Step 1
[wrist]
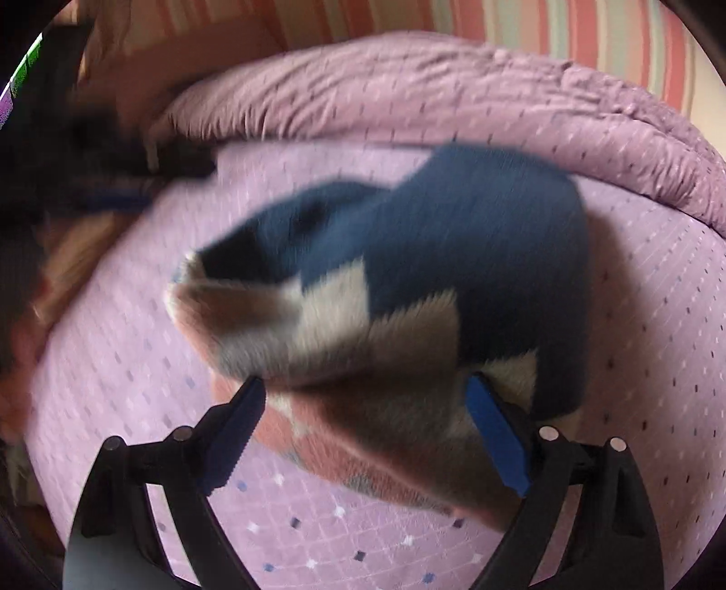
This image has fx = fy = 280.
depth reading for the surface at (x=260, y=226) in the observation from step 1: 9.0 inches
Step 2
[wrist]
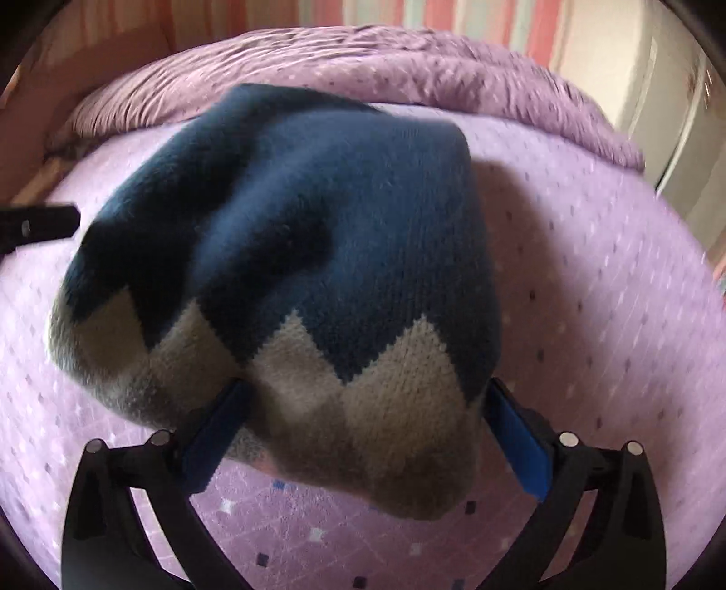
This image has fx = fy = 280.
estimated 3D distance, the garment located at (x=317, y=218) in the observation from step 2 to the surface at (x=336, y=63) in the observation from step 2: 19.9 inches
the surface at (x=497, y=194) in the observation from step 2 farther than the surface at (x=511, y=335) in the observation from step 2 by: 3.7 inches
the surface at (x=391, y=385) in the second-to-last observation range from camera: 4.8 inches
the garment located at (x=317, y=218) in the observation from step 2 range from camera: 4.5 inches
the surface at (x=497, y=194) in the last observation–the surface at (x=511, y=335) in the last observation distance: 7.0 inches
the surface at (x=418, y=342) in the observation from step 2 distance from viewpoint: 3.6 inches
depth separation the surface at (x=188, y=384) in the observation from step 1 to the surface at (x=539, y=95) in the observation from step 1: 2.6 inches
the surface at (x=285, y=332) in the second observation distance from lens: 3.9 inches
